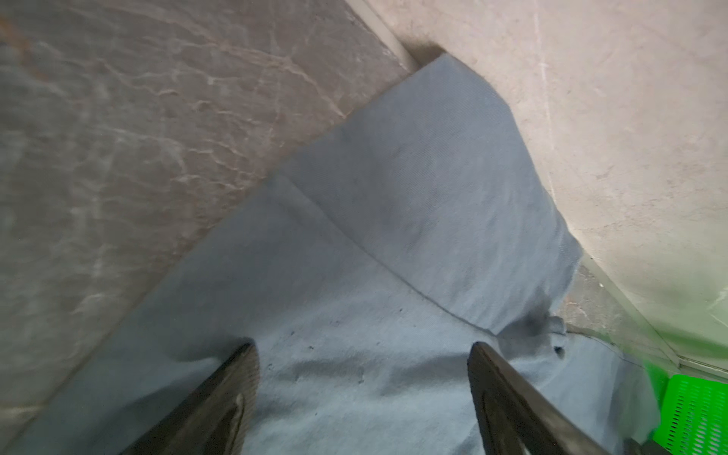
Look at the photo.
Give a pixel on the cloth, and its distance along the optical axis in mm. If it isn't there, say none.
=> (x=393, y=197), 123 mm
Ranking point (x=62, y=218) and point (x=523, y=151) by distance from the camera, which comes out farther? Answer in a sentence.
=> Point (x=523, y=151) is the more distant one.
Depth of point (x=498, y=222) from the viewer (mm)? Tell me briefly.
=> 161 mm, roughly.
